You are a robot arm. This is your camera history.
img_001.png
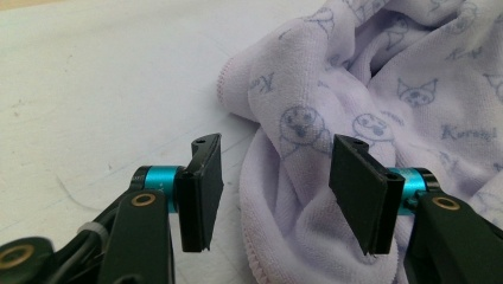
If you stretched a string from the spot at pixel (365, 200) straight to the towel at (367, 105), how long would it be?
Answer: roughly 9.5 centimetres
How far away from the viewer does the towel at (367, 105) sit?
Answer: roughly 15.6 centimetres
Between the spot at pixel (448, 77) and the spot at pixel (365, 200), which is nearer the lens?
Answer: the spot at pixel (365, 200)
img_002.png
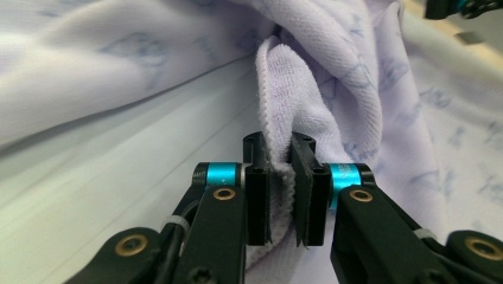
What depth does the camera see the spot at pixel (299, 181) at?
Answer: roughly 8.5 centimetres
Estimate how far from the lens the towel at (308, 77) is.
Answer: roughly 11.2 centimetres
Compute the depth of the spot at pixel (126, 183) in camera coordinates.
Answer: roughly 11.4 centimetres
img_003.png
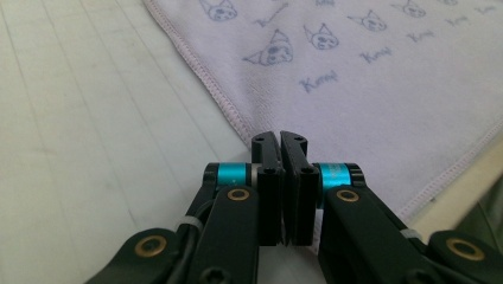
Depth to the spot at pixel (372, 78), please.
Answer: roughly 16.6 centimetres
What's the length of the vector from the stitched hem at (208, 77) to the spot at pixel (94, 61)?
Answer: roughly 6.0 centimetres
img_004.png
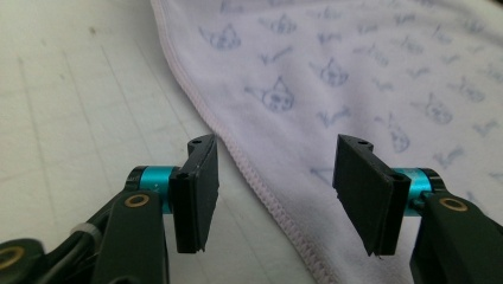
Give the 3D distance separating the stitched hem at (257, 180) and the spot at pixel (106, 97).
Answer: roughly 9.0 centimetres
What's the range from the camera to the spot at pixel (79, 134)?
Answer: roughly 11.7 centimetres
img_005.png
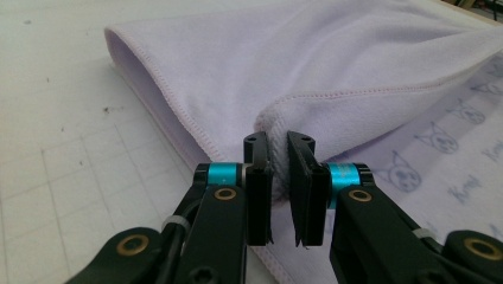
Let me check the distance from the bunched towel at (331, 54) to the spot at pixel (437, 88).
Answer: roughly 8.7 centimetres
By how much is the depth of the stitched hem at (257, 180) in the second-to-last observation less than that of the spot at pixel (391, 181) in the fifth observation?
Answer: 4.6 centimetres
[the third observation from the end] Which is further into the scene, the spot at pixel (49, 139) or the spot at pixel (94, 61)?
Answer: the spot at pixel (94, 61)
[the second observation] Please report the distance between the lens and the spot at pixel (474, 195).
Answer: roughly 17.0 centimetres
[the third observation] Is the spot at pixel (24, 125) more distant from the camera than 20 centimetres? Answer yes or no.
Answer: no
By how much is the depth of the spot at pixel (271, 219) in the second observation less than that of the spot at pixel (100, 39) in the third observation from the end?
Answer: 5.3 centimetres
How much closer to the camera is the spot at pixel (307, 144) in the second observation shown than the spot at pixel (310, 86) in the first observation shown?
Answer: 2.3 centimetres
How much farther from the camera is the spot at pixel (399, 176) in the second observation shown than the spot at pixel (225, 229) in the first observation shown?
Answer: 2.8 centimetres
